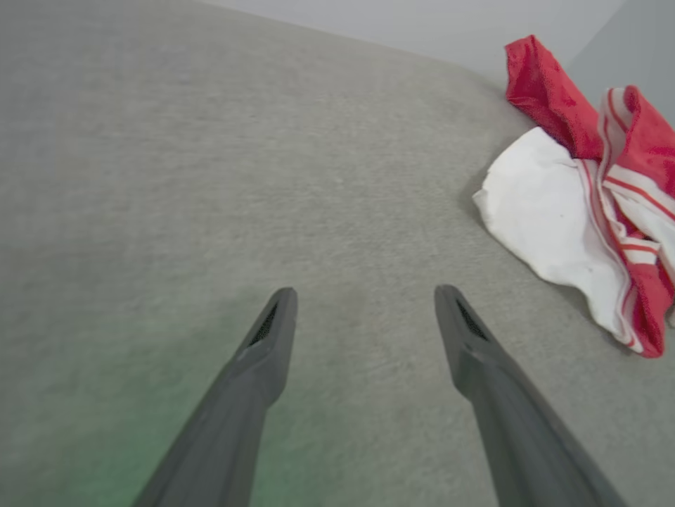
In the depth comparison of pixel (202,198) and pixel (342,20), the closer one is pixel (202,198).
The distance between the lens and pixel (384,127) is 22 centimetres.
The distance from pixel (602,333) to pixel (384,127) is 18 centimetres.
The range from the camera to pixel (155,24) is 21 centimetres.
